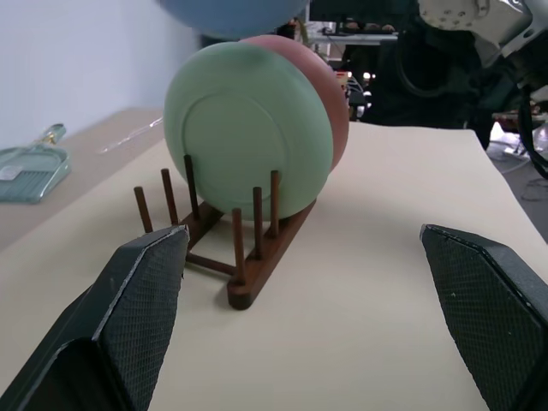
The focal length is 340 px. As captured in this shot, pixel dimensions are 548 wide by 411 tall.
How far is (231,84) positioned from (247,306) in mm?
196

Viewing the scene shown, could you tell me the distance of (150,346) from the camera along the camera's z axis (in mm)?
73

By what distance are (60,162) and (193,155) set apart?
29.8 cm

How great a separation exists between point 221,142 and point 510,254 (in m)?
0.29

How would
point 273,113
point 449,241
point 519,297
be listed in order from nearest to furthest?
point 519,297
point 449,241
point 273,113

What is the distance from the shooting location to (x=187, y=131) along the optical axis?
34.5 cm

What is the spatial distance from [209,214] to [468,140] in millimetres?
535

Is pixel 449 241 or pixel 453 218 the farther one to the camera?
pixel 453 218

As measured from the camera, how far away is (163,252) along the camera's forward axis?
83mm

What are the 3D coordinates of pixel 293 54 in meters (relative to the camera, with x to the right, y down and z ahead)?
(0.020, -0.157, 0.340)

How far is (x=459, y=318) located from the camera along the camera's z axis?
8.2 cm

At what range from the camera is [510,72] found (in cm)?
34.2

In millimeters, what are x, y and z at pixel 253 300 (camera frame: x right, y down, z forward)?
(-17, 81, 305)

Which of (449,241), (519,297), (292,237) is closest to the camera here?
(519,297)

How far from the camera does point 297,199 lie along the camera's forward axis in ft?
1.12

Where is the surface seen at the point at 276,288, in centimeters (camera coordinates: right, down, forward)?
(0.3, 7.4, 31.9)

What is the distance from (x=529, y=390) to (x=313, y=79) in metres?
0.32

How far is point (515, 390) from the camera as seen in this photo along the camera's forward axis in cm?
6.4

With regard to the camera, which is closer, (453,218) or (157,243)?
(157,243)

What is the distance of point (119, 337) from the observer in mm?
61

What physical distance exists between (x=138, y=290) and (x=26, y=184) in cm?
52.6

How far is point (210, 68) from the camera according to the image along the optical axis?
0.30 m

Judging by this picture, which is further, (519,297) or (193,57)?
(193,57)
